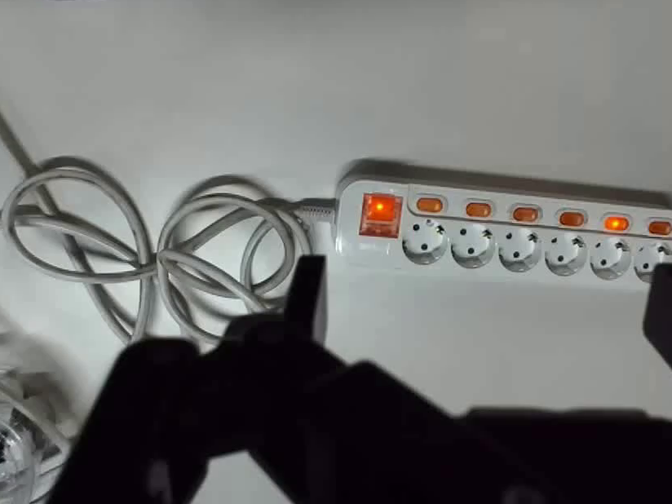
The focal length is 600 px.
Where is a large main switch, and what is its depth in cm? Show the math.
Location: (381, 214)
Opposite edges: (378, 237), (383, 194)
Apparent span = sqrt((383 - 378)^2 + (237 - 194)^2) = 43 px
Actual span ≈ 3.6 cm
Distance from the camera = focal length * actual span / apparent span = 600 * 3.6 / 43 = 50.2 cm
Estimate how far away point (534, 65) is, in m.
0.52
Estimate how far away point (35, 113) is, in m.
0.47
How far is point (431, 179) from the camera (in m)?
0.53
